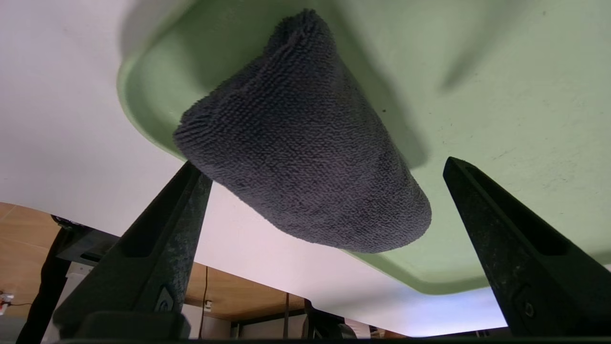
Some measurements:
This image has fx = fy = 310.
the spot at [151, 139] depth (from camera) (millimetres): 135
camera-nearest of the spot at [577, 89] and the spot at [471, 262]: spot at [577, 89]
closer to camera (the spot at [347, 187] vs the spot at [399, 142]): spot at [347, 187]
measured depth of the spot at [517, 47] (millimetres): 123
